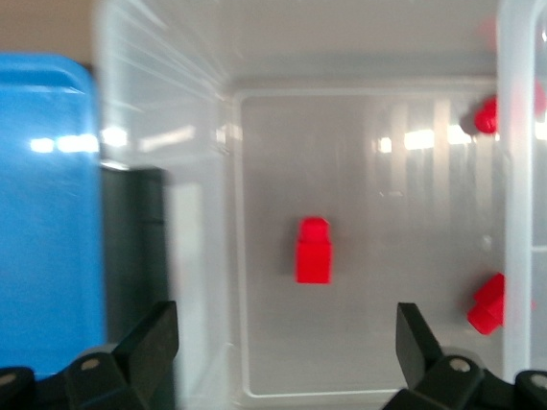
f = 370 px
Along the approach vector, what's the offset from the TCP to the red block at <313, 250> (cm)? 16.7 cm
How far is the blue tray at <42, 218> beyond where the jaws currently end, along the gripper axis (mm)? 195 mm
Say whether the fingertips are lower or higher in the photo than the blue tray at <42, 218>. Lower
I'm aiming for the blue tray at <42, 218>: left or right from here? Left
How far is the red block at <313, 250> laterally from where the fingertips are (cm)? 1.3 cm to the right
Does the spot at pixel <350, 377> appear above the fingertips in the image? No
